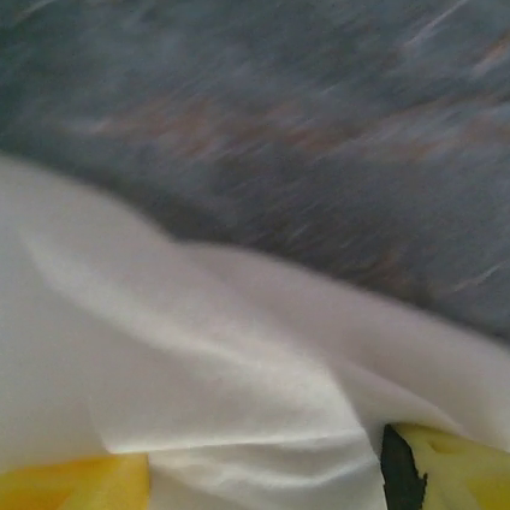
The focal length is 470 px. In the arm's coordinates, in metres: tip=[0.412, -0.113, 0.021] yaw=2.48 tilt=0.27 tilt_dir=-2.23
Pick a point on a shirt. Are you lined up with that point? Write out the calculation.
Shirt: at (181, 343)
Going straight down, the gripper lands at: (264, 435)
Offset right in the image: about -0.016 m
Offset up in the image: about 0.021 m
Image right, in the arm's axes = (cos(yaw), sin(yaw)) = (cos(2.48), sin(2.48)) = (-0.789, 0.614)
Image up, in the arm's axes = (-sin(yaw), cos(yaw)) = (-0.614, -0.789)
Move = offset right * image right + offset up * image up = -0.016 * (-0.789, 0.614) + 0.021 * (-0.614, -0.789) = (0.000, -0.026) m
New position = tip + move = (0.412, -0.113) + (0.000, -0.026) = (0.412, -0.139) m
Distance to move = sqrt(0.000^2 + (-0.026)^2) = 0.026 m
Lined up (within 0.02 m)? 0.026 >= 0.02, so no
